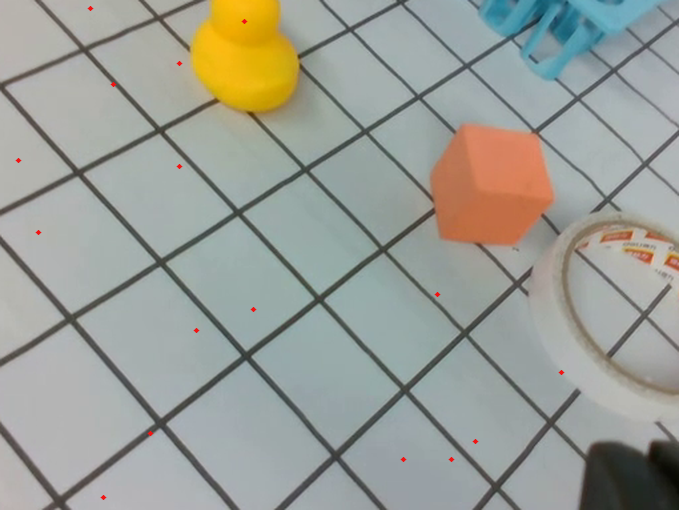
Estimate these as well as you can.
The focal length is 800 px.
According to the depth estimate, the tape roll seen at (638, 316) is 37 cm from the camera.
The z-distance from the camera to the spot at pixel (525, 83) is 43 cm.
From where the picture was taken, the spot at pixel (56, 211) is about 30 cm away.
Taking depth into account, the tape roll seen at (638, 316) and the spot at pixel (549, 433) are 8 cm apart.
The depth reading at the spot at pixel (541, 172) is 34 cm.
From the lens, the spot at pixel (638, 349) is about 36 cm away.
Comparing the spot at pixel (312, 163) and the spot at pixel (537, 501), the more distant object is the spot at pixel (312, 163).
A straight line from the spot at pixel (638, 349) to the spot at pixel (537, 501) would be 10 cm long.
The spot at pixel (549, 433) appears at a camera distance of 32 cm.
